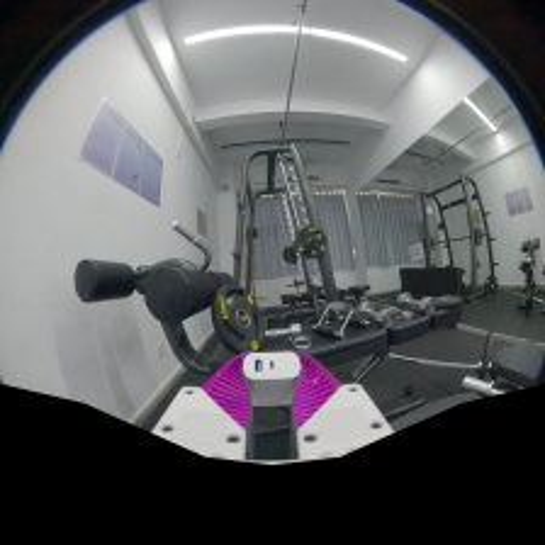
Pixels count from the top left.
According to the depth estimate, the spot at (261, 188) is 3.9 metres from the camera.
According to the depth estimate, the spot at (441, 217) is 3.7 metres from the camera.
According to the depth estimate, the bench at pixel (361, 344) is 0.7 metres from the camera.
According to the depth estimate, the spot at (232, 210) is 3.9 metres from the camera.
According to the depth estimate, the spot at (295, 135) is 3.1 metres from the camera.
